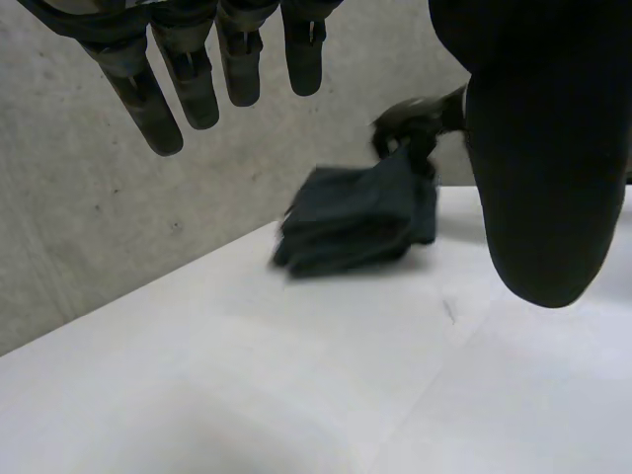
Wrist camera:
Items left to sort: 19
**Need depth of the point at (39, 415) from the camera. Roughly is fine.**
395 mm

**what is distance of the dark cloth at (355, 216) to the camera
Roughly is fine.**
503 mm

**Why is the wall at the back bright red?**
It isn't red; it's grey.

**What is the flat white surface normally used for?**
It looks like a tabletop, which is used for putting things on and working at.

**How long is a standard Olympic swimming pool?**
50 metres

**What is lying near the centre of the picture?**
A dark folded cloth

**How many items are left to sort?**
There are 19 items left to sort.

